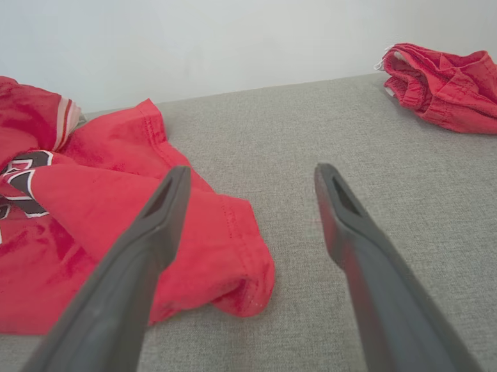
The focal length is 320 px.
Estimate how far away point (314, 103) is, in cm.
38.5
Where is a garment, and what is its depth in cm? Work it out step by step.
Pixel: (471, 98)
Endpoints: (487, 133), (494, 63)
Apparent size = sqrt((494 - 487)^2 + (133 - 63)^2) = 70 px
True size ≈ 6.0 cm
Depth = focal length * true size / apparent size = 320 * 6.0 / 70 = 27.4 cm
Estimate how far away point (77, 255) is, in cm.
22.1
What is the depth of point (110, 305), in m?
0.06
